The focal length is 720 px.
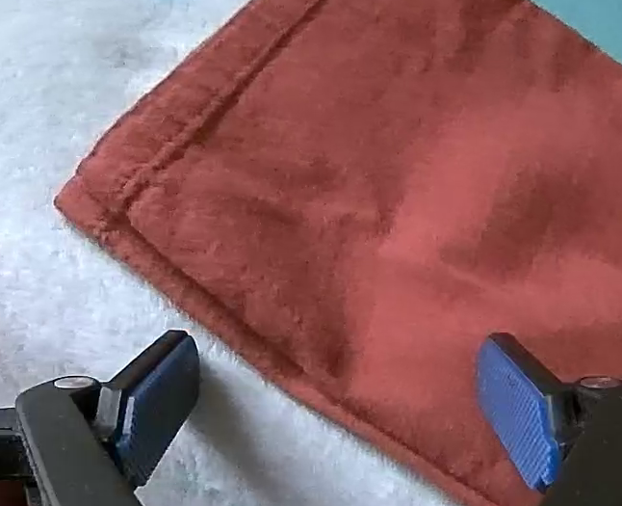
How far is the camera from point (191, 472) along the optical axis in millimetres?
162

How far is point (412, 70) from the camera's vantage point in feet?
0.711

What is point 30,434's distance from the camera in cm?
9.0

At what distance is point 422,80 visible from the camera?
216mm

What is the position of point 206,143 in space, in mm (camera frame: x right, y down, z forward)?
(-28, -29, 189)

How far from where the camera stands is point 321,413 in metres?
0.167

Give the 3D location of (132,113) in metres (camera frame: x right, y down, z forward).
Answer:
(-0.049, -0.037, 0.189)

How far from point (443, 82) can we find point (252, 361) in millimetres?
108

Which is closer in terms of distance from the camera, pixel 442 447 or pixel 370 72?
pixel 442 447

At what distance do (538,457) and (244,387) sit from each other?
0.080 metres

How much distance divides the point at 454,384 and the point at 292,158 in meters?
0.074

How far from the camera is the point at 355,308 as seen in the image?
0.178 metres

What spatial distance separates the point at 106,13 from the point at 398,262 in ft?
0.391

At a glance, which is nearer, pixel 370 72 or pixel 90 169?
pixel 90 169

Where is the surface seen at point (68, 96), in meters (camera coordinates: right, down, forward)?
(-0.070, -0.044, 0.194)

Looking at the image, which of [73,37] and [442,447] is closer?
[442,447]

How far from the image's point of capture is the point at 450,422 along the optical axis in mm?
168

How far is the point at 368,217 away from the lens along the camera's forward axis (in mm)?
190

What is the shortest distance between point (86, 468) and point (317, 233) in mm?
111

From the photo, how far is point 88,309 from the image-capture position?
0.171 meters

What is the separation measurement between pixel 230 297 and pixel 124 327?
27 millimetres
